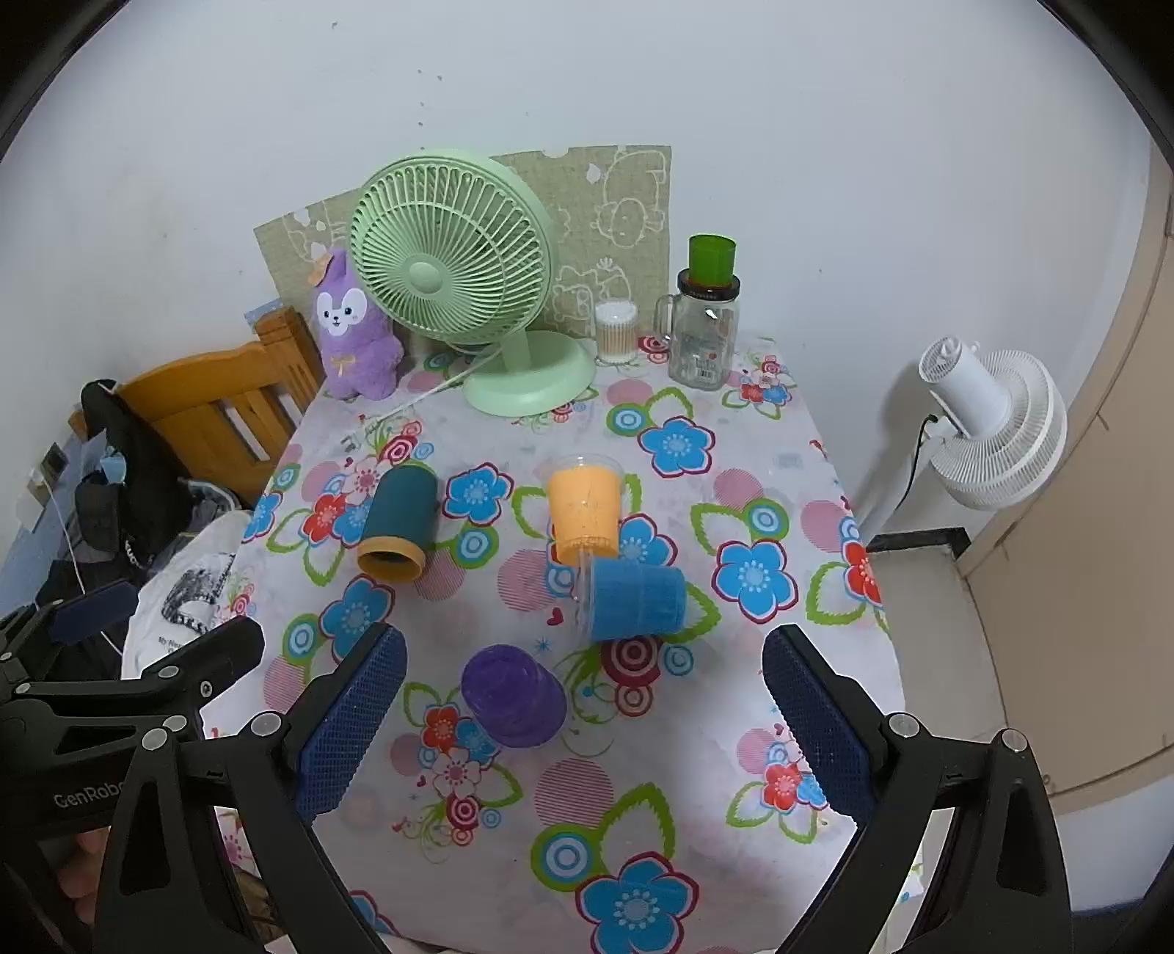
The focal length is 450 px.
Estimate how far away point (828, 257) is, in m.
0.52
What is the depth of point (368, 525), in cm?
39.2
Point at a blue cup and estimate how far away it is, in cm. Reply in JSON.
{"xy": [633, 599], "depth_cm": 31.8}
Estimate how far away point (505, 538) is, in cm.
43.3
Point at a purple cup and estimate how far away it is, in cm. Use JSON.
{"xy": [513, 696], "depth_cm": 26.3}
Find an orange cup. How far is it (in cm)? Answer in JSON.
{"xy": [582, 509], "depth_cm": 37.5}
